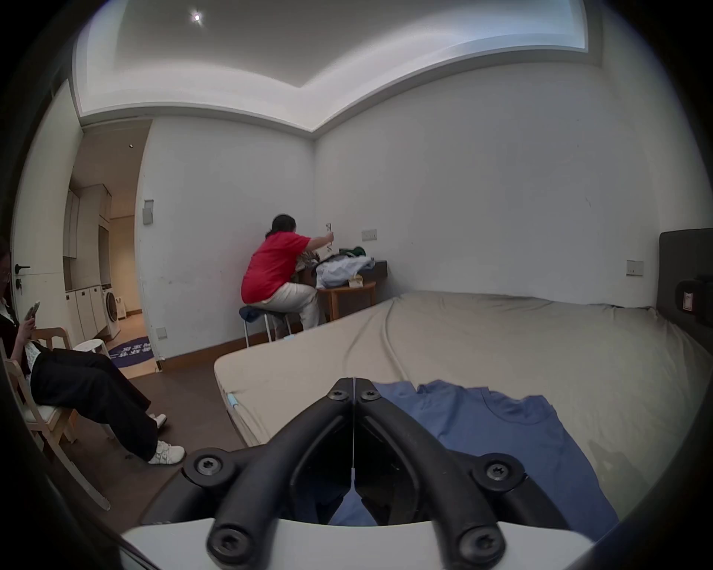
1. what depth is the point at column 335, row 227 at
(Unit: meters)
2.19 meters
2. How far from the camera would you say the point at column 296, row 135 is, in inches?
80 inches
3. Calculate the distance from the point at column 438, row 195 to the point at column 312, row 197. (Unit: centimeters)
148 centimeters
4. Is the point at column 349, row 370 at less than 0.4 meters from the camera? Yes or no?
No
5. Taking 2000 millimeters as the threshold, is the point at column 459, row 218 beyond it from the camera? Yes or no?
No
